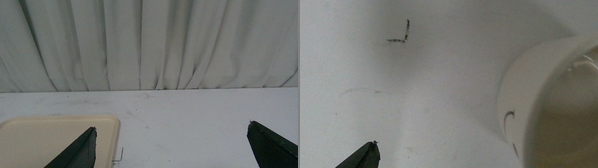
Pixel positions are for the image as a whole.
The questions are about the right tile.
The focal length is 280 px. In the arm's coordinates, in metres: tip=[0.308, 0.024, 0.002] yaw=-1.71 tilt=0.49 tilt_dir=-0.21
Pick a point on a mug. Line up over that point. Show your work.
Mug: at (564, 90)
Where the gripper would land: (466, 108)
Error right in the picture: about 0.066 m
Error up in the picture: about 0.013 m
Picture right, in the arm's axes = (cos(yaw), sin(yaw)) = (cos(-1.71), sin(-1.71)) = (-0.139, -0.990)
Picture up, in the arm's axes = (-sin(yaw), cos(yaw)) = (0.990, -0.139)
Move = error right * picture right + error up * picture up = 0.066 * (-0.139, -0.990) + 0.013 * (0.990, -0.139) = (0.004, -0.067) m
Target = tip + move = (0.308, 0.024) + (0.004, -0.067) = (0.312, -0.043) m
Distance to move = sqrt(0.004^2 + (-0.067)^2) = 0.067 m
Already lined up (within 0.02 m)? 0.067 >= 0.02, so no
